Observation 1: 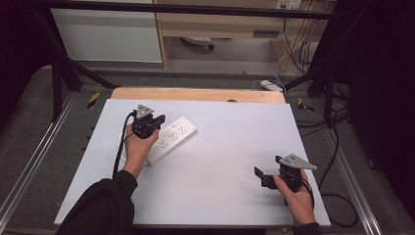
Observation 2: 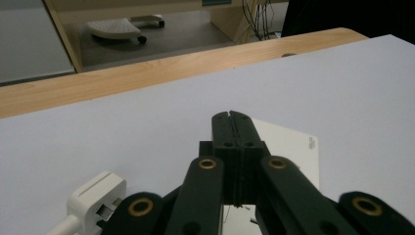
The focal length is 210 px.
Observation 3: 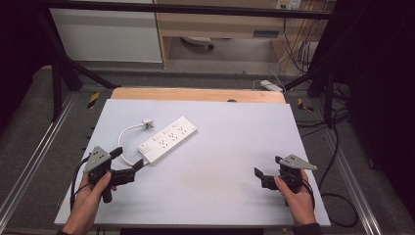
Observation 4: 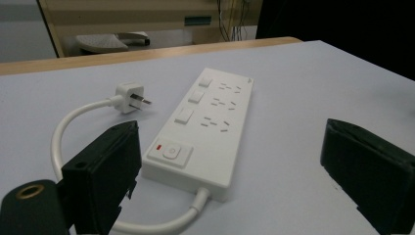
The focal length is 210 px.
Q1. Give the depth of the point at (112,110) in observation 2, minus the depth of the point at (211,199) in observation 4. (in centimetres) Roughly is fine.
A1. 4 cm

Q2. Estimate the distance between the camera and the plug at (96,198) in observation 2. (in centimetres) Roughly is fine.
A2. 13 cm

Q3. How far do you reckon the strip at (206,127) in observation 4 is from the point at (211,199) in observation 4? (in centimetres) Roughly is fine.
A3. 8 cm

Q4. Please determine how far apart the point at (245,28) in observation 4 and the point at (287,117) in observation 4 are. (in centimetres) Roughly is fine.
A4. 157 cm

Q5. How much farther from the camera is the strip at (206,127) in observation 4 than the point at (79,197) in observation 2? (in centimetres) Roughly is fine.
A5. 11 cm

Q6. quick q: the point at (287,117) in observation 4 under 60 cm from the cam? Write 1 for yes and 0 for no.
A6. 1

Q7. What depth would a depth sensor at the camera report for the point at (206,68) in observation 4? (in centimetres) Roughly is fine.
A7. 36 cm

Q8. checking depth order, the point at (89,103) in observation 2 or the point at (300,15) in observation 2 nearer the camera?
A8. the point at (89,103) in observation 2

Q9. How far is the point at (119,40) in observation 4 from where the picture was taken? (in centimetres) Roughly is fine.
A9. 177 cm

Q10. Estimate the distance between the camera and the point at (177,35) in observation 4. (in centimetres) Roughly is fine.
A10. 235 cm

